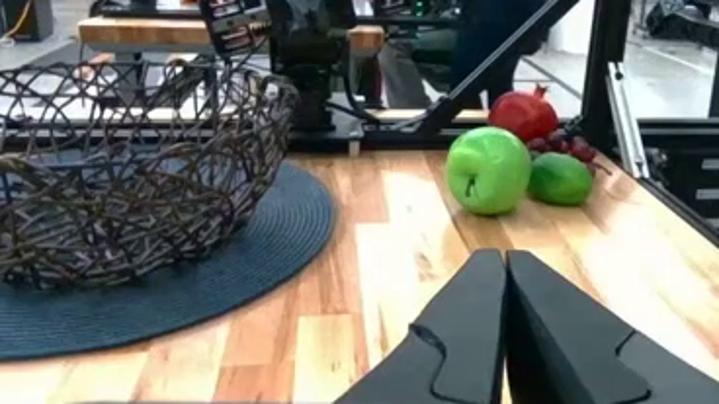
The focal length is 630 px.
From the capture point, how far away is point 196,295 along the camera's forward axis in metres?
0.463

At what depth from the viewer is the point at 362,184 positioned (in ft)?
2.165

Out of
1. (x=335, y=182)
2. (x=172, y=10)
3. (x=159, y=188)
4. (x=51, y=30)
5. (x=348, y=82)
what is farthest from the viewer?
(x=51, y=30)

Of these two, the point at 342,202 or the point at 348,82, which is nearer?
the point at 342,202

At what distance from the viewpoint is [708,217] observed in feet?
2.583

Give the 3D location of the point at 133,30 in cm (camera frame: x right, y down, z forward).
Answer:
(-55.8, -43.3, 166.0)

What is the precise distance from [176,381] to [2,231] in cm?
14.6

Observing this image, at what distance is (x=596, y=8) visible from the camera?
70.8 centimetres

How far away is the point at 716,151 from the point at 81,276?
724 millimetres

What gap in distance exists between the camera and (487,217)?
22.98 inches

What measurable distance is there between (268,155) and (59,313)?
0.563 ft

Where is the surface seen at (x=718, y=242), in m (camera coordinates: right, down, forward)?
(0.324, 0.038, 0.534)

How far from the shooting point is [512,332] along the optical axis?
8.7 centimetres

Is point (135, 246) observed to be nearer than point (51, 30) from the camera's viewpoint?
Yes

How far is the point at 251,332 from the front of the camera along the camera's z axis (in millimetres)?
426

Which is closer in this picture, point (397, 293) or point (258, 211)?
point (397, 293)

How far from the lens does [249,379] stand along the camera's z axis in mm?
384

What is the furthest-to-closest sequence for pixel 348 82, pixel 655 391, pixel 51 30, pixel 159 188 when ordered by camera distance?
pixel 51 30 → pixel 348 82 → pixel 159 188 → pixel 655 391

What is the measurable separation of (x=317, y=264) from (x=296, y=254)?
0.021m

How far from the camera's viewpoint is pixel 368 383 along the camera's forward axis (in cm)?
6.4

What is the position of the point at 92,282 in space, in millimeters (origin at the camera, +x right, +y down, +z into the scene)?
(-178, 54, 463)

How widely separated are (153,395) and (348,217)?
0.827 ft

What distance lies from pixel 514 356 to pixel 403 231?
1.545 ft
